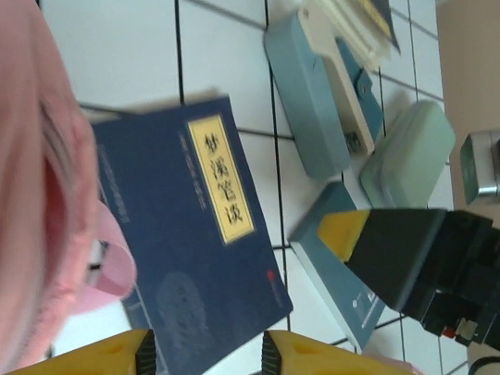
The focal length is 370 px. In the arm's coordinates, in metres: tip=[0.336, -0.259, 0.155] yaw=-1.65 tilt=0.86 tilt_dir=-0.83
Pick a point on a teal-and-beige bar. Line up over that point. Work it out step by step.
Teal-and-beige bar: pixel (316, 92)
Where the gripper would land: (50, 299)
Gap right in the image ~ 0.199 m
Gap up in the image ~ 0.166 m
Image right, in the arm's axes = (cos(yaw), sin(yaw)) = (cos(-1.65), sin(-1.65)) = (-0.079, -0.997)
Image up, in the arm's axes = (-sin(yaw), cos(yaw)) = (0.997, -0.079)
Move = gap right * image right + gap up * image up = 0.199 * (-0.079, -0.997) + 0.166 * (0.997, -0.079) = (0.150, -0.212) m
Goal = tip + move = (0.336, -0.259) + (0.150, -0.212) = (0.486, -0.471) m
Distance to move = sqrt(0.150**2 + (-0.212)**2) = 0.260 m
Lined up already (within 0.02 m)? 0.260 >= 0.02, so no
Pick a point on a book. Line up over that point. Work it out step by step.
Book: pixel (187, 231)
Where the gripper would land: (50, 299)
Gap right in the image ~ 0.085 m
Gap up in the image ~ 0.042 m
Image right, in the arm's axes = (cos(yaw), sin(yaw)) = (cos(-1.65), sin(-1.65)) = (-0.079, -0.997)
Image up, in the arm's axes = (-sin(yaw), cos(yaw)) = (0.997, -0.079)
Move = gap right * image right + gap up * image up = 0.085 * (-0.079, -0.997) + 0.042 * (0.997, -0.079) = (0.035, -0.088) m
Goal = tip + move = (0.336, -0.259) + (0.035, -0.088) = (0.371, -0.347) m
Distance to move = sqrt(0.035**2 + (-0.088)**2) = 0.095 m
Lined up already (within 0.02 m)? 0.095 >= 0.02, so no
